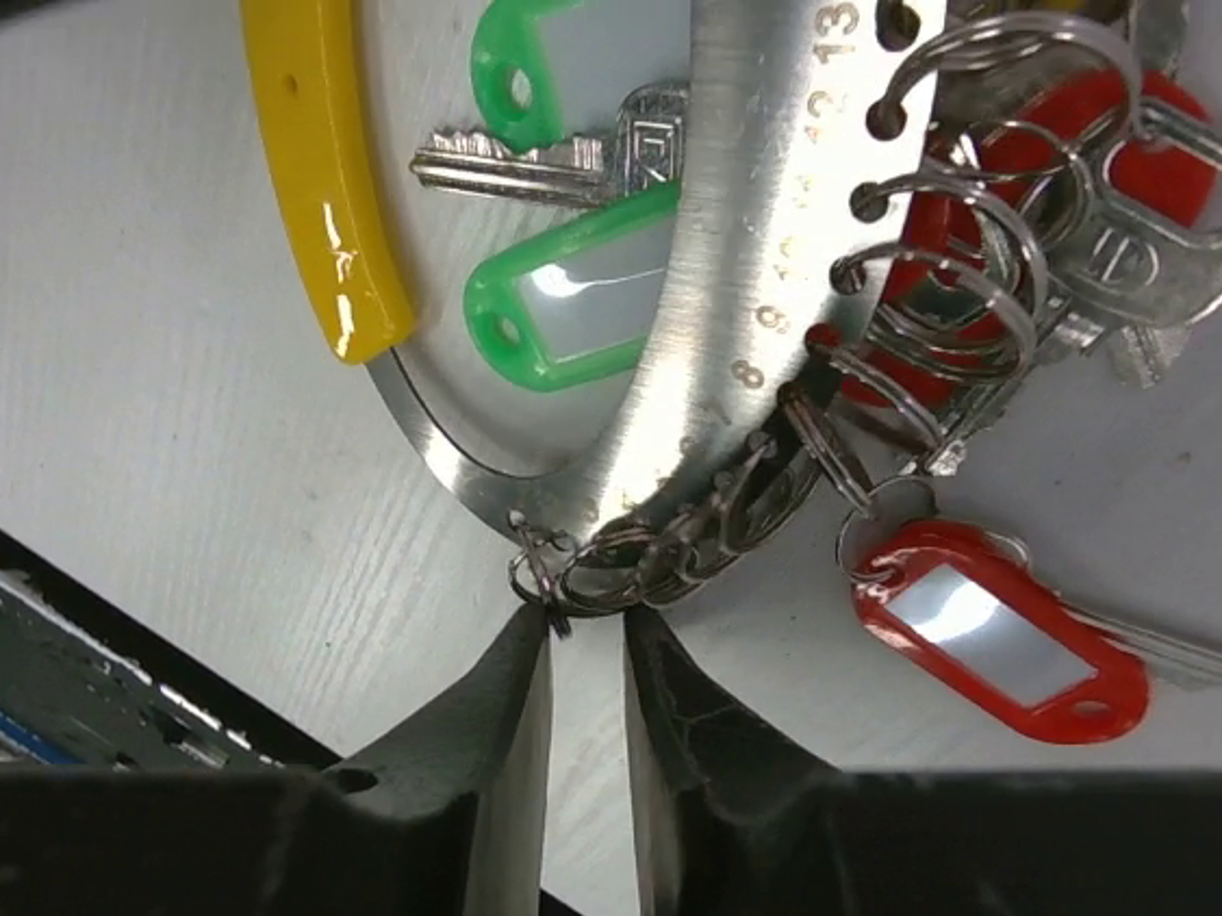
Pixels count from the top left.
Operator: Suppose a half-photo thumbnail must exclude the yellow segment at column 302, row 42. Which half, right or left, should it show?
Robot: right
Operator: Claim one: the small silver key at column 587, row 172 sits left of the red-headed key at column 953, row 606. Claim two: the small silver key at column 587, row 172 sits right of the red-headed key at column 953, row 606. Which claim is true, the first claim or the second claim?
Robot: the first claim
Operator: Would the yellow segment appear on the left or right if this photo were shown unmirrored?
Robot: left
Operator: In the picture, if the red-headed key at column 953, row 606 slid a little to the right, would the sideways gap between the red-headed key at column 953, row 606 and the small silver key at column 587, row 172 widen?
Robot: yes
